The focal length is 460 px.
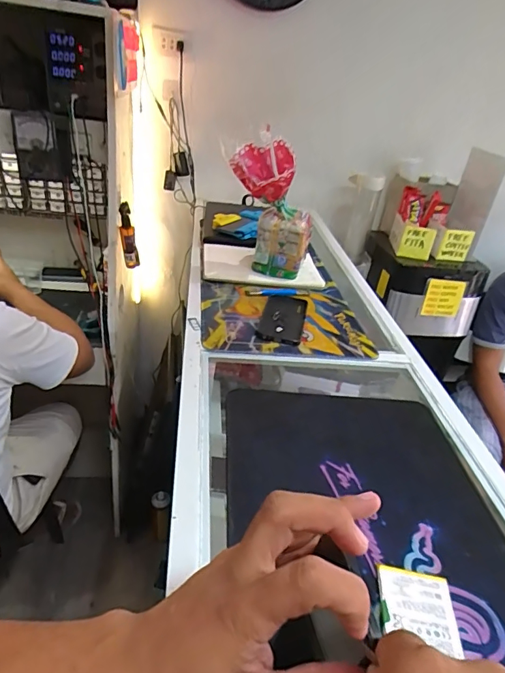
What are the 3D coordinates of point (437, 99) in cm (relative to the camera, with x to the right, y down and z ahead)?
(59.7, -76.6, 147.4)

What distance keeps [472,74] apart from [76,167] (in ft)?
4.10

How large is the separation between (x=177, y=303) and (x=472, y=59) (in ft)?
4.10

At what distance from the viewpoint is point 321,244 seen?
3.896 feet

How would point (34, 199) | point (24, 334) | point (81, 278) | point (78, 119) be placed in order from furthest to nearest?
point (81, 278)
point (34, 199)
point (78, 119)
point (24, 334)

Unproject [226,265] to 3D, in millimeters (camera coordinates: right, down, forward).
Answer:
(-58, -158, 1011)

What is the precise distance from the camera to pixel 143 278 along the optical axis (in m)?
1.65

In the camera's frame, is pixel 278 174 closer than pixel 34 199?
Yes

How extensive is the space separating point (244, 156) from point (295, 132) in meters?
0.66

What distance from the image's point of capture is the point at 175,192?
4.859 feet

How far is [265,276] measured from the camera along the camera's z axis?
3.176ft

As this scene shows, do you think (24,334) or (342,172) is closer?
(24,334)

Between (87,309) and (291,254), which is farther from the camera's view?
(87,309)

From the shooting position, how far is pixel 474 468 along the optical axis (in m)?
0.56

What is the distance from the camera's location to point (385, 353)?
2.554 ft

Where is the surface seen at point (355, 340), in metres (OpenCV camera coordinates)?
(0.181, 0.007, 0.799)

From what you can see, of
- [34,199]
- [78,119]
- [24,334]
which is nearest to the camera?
[24,334]

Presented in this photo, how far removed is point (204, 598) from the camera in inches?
9.66

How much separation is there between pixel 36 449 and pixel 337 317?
0.83 metres

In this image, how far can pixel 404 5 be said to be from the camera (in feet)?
4.39

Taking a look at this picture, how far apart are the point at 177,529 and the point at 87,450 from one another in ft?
4.56

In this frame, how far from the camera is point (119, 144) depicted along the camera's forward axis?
3.498 feet

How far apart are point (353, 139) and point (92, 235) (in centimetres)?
88.3
